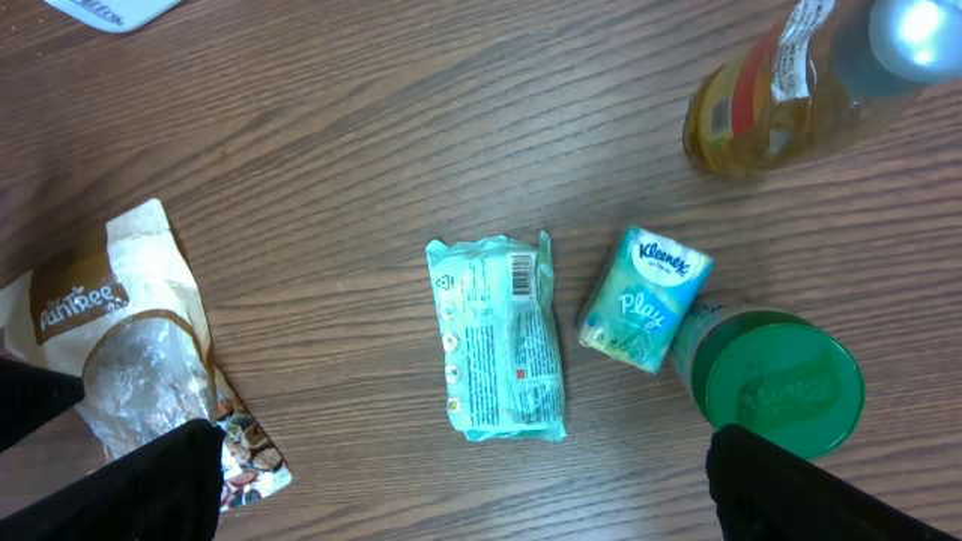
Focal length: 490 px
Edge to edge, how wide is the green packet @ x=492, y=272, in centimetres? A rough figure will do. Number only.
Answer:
7
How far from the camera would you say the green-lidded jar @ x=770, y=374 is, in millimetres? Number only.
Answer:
213
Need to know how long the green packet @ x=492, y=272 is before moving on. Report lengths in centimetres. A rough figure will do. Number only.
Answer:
12
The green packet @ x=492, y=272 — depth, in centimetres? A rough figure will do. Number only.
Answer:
29
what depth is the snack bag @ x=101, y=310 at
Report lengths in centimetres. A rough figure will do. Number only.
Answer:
37
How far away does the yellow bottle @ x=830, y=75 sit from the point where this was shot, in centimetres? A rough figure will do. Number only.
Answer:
15
